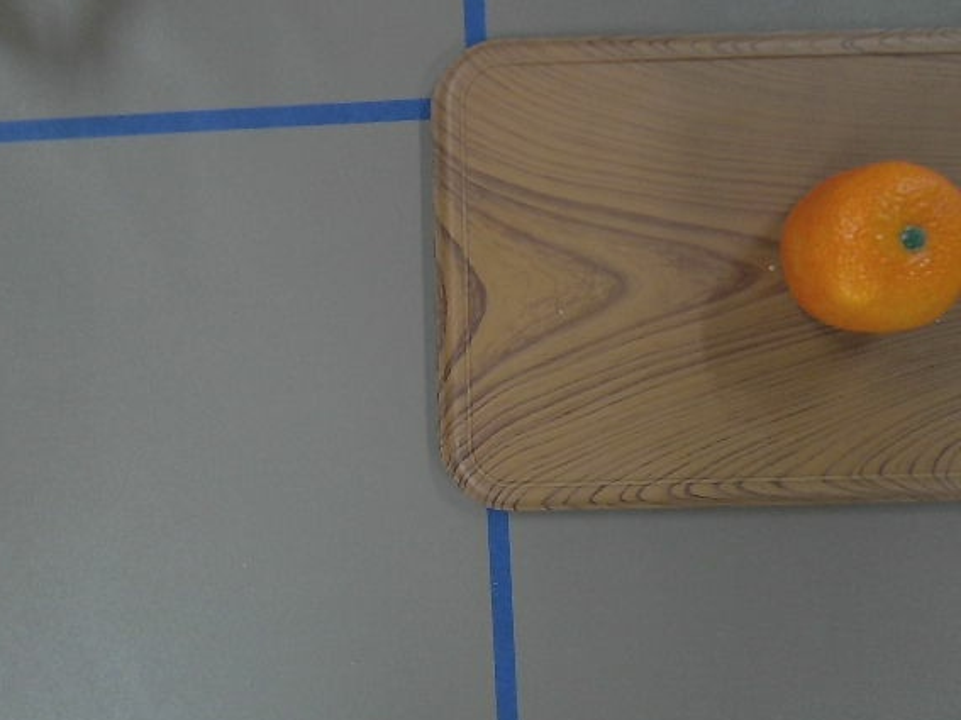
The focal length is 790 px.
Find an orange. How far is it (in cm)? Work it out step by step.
Position in the image: (872, 239)
Edge pixels: (871, 165), (871, 331)
Span in the image = 331 - 165 = 166 px
Real span: about 6.8 cm
Distance from the camera = focal length * real span / span in the image = 790 * 6.8 / 166 = 32.4 cm
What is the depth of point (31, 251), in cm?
37.8
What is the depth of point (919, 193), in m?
0.31
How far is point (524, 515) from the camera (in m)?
0.37
